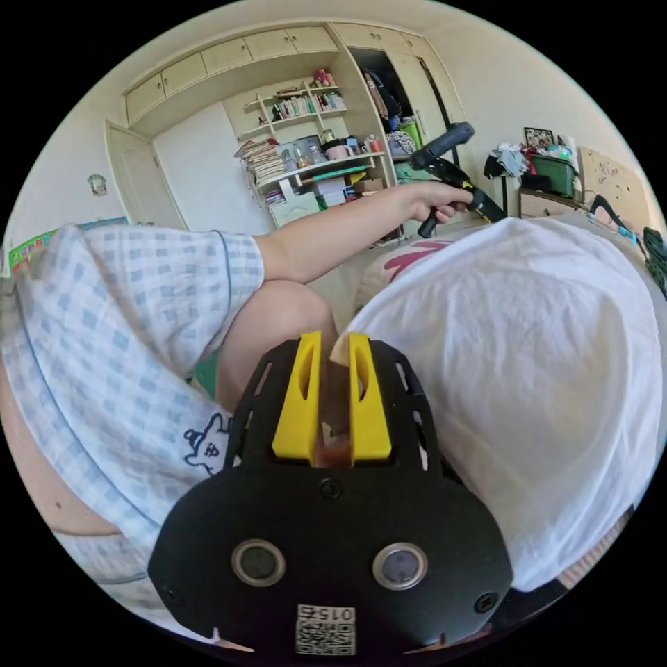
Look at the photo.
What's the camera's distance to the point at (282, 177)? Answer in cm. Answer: 114.1cm
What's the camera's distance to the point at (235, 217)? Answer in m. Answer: 1.553m
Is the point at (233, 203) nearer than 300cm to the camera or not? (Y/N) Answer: Y
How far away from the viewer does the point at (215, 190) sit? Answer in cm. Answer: 135.7cm
